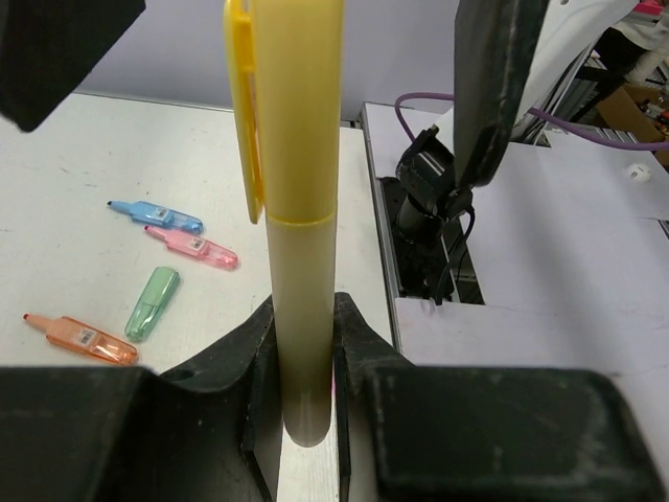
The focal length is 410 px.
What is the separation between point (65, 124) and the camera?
56.9 centimetres

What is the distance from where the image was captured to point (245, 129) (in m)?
0.077

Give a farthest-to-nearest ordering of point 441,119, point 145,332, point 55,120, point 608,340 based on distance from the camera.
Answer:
point 55,120
point 608,340
point 441,119
point 145,332

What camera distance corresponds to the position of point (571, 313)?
536mm

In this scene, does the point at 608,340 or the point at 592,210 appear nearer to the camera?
the point at 608,340

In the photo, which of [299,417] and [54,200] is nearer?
[299,417]

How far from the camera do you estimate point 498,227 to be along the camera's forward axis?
0.609 meters

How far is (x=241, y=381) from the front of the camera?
71mm

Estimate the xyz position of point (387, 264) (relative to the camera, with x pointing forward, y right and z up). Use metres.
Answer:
(0.520, 0.077, -0.012)

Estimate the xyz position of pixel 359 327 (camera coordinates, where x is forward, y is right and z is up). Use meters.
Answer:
(0.105, 0.008, -0.019)

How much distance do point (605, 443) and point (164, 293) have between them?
1.460ft

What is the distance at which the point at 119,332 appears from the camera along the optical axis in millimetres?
408

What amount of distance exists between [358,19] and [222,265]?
424 millimetres

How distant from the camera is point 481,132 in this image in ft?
0.231

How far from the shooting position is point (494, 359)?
46.9cm

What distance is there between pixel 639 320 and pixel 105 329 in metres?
0.662

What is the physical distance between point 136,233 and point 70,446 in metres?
0.497

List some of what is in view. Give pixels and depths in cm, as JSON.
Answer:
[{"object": "yellow highlighter", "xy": [301, 241], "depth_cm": 8.2}]
